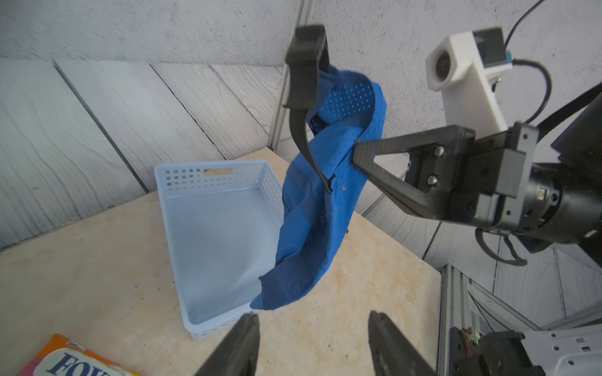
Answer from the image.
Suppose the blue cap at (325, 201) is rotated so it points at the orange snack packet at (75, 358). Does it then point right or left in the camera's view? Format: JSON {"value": "left"}
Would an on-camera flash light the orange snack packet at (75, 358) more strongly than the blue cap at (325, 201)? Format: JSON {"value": "no"}
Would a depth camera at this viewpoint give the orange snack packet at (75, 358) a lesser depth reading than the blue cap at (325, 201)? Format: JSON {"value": "no"}
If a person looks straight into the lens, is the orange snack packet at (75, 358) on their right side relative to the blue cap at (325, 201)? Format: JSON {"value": "yes"}
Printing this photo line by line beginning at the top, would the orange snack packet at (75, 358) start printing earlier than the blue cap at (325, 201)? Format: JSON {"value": "no"}
